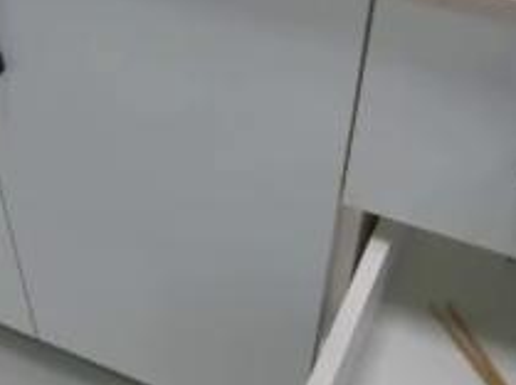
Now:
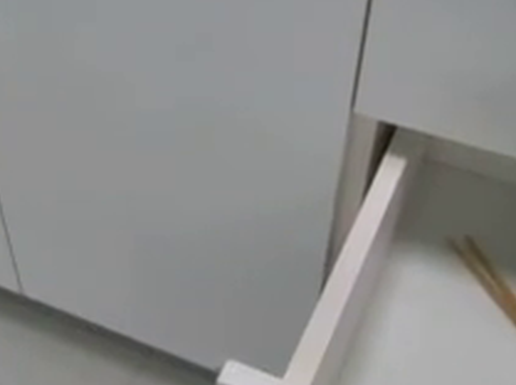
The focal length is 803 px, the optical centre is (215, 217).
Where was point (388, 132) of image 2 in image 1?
[373, 220]
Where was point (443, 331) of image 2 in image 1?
out of view
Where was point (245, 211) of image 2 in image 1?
[244, 280]
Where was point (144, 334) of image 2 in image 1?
[151, 379]
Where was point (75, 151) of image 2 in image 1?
[89, 221]
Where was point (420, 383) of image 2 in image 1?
out of view
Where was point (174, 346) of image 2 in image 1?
out of view
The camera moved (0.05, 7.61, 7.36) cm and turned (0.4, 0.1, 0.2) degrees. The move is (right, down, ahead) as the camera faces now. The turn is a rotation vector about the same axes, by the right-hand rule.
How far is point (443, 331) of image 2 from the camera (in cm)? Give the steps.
Same point in image 1: out of view, so can't triangulate
Depth ≈ 70.2 cm
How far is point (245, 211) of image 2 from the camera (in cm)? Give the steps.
Same point in image 1: (244, 280)
Lens distortion: small
With the camera's turn undone = (244, 280) rotated by (-0.4, -0.1, -0.2) degrees = (243, 286)
Shift in y = 286 − 211 = 75 px
Pixels from centre = 286 − 217 = 69 px
Depth = (focal length × move down − pixels from centre × move ahead) / shift = (803 × 7.61 − 69 × 7.36) / 75 = (6110.83 − 507.84) / 75 = 5602.99 / 75 = 74.7 cm
